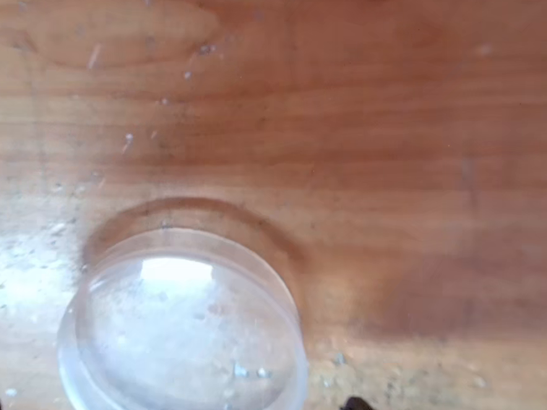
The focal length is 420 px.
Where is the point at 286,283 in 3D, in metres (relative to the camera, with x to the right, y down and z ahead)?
(0.002, 0.019, 0.112)

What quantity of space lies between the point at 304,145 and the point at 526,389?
0.084 metres

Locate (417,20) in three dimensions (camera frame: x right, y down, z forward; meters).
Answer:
(0.027, -0.034, 0.091)

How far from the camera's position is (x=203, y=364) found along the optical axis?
11.9 cm

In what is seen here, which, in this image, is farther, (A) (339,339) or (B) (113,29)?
(A) (339,339)

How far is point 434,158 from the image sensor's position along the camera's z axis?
0.102 meters

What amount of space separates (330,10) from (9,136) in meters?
0.079

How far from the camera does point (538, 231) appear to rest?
11.0 centimetres

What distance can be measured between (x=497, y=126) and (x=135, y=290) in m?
0.090

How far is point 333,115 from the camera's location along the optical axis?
96 millimetres

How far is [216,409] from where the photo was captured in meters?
0.125

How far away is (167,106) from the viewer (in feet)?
0.302

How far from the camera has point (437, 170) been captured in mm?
103

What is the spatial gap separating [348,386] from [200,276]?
51mm

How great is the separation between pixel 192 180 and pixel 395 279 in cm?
5.5

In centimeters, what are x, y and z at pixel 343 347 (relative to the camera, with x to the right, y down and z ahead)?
(1.7, 3.5, 12.0)

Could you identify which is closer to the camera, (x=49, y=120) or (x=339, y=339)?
(x=49, y=120)

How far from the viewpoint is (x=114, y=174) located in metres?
0.097

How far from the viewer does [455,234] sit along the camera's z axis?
109 mm

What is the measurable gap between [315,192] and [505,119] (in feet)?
0.130

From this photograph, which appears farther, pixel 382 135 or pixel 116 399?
pixel 116 399
